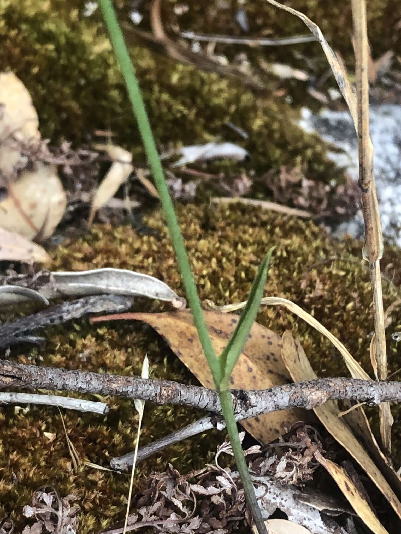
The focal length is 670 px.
greater camera distance (the thin stick at x=248, y=40, the small brown stick at x=169, y=440) = The thin stick.
the small brown stick at x=169, y=440 tip-to-tip length = 3.6 cm.
object width the thin stick at x=248, y=40 = 0.3 cm.
est. distance the dry grass blade at x=314, y=323 to the small brown stick at x=169, y=440 = 6.3 cm.
the curled dry leaf at x=245, y=369 ↔ the grey fallen leaf at x=210, y=152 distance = 12.1 cm.
the curled dry leaf at x=245, y=369 width (real) = 2.7 cm.
estimated width of the grey fallen leaf at x=210, y=152 = 0.8 cm.
the grey fallen leaf at x=210, y=152 end-to-end length = 3.5 cm.
